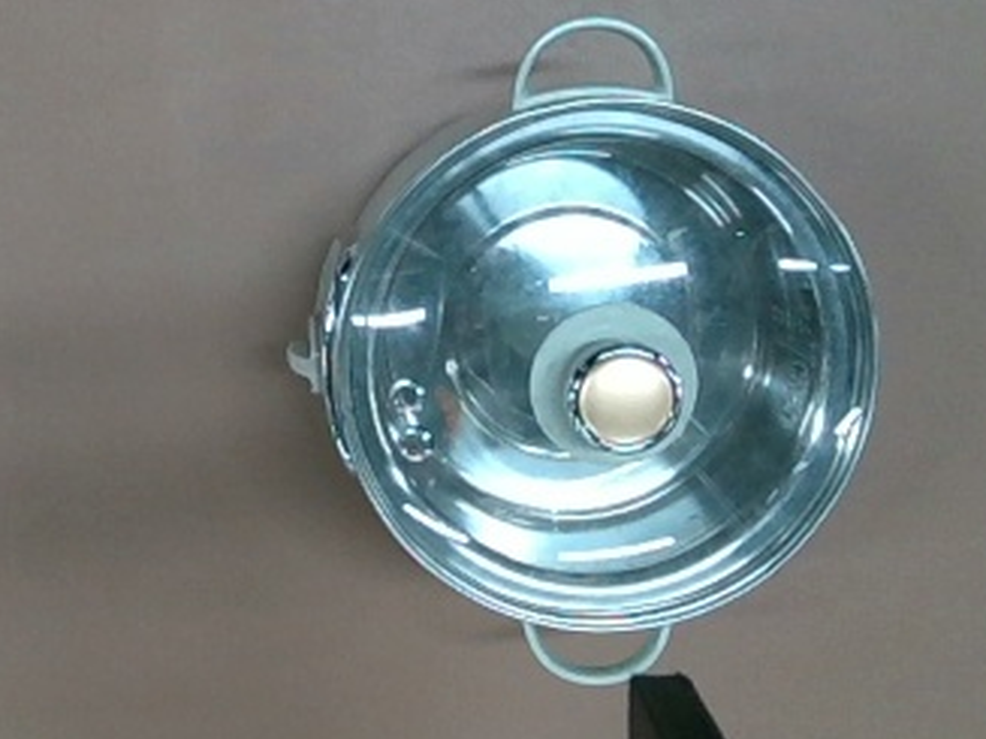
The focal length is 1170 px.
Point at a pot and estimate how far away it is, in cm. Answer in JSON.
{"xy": [586, 357], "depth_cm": 47.8}
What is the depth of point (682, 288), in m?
0.61
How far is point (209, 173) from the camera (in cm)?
64.3
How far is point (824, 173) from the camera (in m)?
0.64
